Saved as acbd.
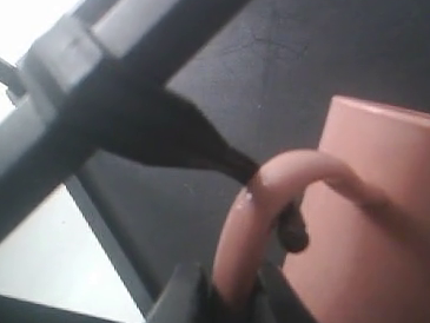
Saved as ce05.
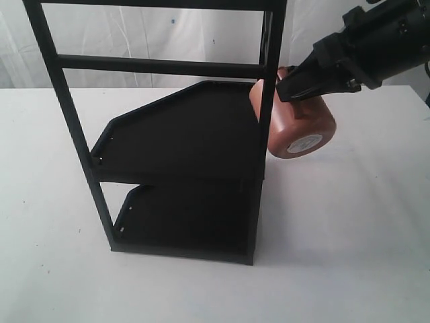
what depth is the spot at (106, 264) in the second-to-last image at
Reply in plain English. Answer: 465 mm or so.
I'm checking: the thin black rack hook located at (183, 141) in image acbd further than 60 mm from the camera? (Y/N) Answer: Y
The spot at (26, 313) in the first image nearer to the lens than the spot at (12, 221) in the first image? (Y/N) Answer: N
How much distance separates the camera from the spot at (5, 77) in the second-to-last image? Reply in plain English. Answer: The depth is 332 mm.
